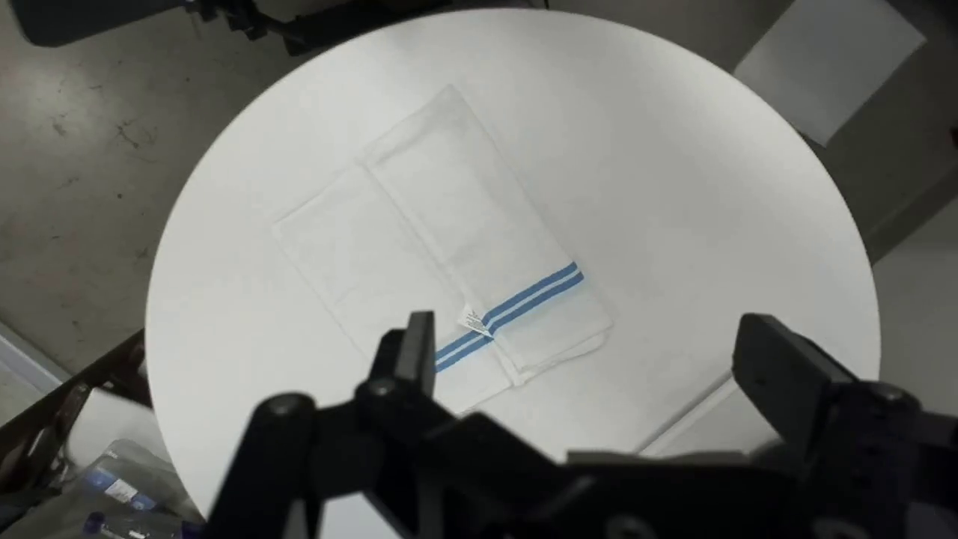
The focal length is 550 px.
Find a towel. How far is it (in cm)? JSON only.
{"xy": [434, 162], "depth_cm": 62.0}
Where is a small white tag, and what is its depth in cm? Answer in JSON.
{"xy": [470, 320], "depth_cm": 65.1}
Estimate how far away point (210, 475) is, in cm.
75.8
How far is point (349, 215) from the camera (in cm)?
64.4
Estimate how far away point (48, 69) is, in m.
1.375
